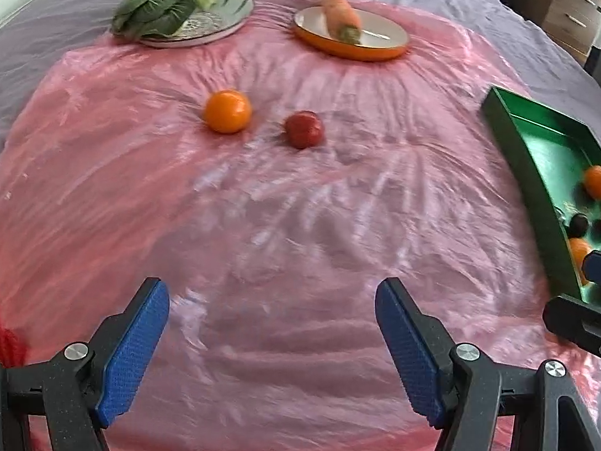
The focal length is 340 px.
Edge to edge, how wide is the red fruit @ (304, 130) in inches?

1.4 in.

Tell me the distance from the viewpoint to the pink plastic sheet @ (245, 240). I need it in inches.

8.6 in.

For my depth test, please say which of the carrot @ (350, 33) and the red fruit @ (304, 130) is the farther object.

The carrot.

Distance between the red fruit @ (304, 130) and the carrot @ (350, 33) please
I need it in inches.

7.6 in.

